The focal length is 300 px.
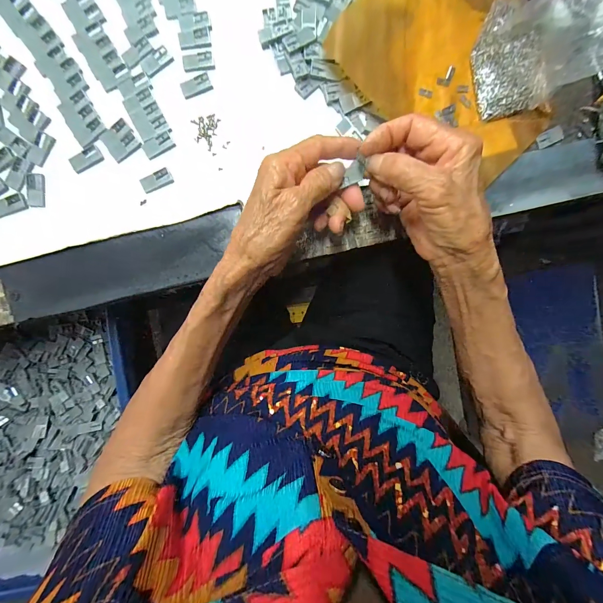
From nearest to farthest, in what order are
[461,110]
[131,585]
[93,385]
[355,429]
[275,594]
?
[275,594]
[131,585]
[355,429]
[461,110]
[93,385]

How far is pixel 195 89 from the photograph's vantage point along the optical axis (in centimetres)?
26.7

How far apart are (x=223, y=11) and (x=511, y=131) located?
286 mm

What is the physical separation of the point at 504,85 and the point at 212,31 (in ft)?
0.885

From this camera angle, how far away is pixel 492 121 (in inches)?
11.19

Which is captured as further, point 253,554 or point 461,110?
point 461,110

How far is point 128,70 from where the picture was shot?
10.41 inches

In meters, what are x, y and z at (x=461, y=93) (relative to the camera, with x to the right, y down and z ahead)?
(0.151, -0.196, 0.283)

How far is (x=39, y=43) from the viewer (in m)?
0.256

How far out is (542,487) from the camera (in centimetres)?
21.7

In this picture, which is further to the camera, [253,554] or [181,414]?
[181,414]

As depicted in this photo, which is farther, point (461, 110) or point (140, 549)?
point (461, 110)

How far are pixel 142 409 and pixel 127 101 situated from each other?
10.42 inches

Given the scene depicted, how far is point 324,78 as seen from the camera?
0.270 m

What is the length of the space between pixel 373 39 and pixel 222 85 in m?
0.137

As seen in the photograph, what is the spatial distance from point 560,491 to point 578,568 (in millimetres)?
60

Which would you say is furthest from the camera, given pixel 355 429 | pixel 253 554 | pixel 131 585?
pixel 355 429

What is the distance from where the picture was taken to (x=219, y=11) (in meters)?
0.266

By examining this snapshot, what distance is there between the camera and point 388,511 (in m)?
0.197

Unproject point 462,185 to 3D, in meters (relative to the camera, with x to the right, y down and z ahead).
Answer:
(0.104, -0.075, 0.193)

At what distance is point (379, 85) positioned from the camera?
263 millimetres

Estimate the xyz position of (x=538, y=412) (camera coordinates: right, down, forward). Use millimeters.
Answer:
(203, 95, 257)

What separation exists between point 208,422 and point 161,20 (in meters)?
0.355
